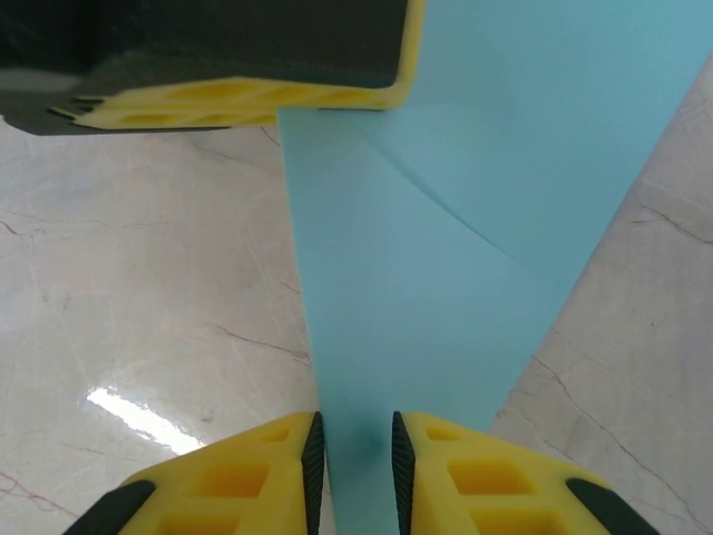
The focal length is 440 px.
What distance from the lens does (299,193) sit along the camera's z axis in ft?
0.399

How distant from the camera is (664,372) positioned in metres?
0.111

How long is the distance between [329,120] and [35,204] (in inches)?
3.55

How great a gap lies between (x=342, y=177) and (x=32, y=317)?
0.319 ft

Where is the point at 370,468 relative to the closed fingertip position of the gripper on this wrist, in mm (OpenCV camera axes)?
(4, 17, 21)

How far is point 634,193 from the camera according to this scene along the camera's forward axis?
4.56 inches

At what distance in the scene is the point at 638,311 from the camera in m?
0.113

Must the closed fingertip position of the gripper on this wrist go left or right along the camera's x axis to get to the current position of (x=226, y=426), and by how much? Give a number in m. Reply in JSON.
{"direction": "left", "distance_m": 0.035}

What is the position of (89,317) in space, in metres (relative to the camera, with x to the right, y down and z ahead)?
(-0.074, 0.014, 0.123)

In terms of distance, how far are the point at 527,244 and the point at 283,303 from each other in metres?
0.068

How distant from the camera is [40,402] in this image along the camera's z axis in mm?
122

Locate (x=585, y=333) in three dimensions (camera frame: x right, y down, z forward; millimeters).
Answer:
(61, 17, 113)

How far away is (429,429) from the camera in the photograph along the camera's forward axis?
80 millimetres

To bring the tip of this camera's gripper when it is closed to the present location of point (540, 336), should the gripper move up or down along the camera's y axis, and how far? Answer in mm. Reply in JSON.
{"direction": "up", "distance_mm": 18}

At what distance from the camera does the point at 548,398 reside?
0.368 ft

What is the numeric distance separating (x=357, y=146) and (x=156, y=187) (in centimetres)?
5.9

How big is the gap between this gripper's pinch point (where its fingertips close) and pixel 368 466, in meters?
0.027

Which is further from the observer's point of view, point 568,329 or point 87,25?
point 568,329

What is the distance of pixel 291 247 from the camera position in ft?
0.397

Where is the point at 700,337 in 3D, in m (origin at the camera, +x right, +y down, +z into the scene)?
(0.089, 0.017, 0.111)

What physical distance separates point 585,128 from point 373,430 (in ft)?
0.325

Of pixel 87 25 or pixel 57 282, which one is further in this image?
pixel 57 282

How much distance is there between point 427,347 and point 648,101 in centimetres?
9.0

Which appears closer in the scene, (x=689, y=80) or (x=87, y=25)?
(x=87, y=25)

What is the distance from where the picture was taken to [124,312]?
4.82 inches
